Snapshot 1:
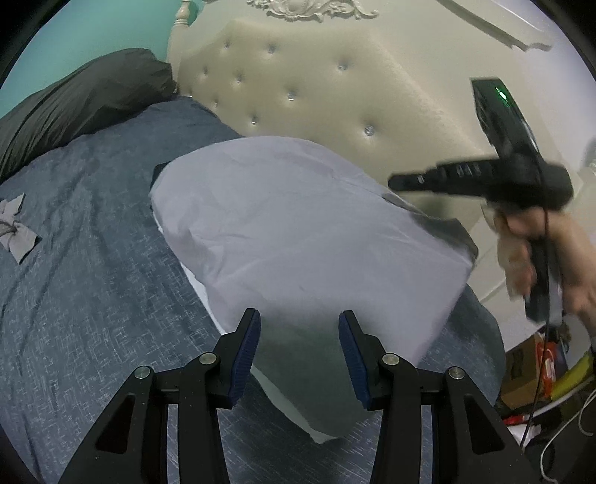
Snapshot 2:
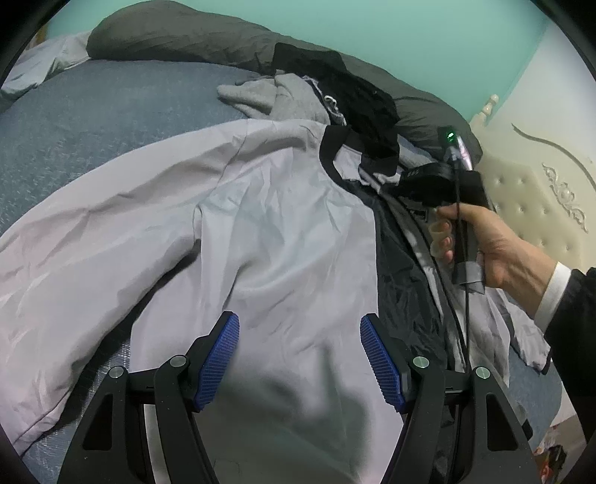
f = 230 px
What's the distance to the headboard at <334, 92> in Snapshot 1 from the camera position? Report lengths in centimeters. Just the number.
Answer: 33.8
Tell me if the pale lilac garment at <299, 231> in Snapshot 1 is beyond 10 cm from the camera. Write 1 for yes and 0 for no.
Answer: 1
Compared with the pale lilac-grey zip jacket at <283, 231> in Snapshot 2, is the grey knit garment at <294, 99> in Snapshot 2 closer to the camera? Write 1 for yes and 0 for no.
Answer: 0
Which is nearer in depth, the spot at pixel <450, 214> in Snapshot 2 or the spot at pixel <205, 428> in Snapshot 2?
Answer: spot at pixel <205, 428> in Snapshot 2
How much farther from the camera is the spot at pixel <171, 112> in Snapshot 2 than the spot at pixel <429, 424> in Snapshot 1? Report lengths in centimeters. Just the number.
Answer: 8.6
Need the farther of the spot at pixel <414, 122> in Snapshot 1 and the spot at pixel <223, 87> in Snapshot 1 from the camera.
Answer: spot at pixel <223, 87> in Snapshot 1
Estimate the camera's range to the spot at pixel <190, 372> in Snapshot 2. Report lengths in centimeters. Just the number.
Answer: 7.3
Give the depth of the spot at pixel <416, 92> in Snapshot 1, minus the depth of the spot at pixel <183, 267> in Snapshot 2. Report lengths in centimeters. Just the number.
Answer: 12.1
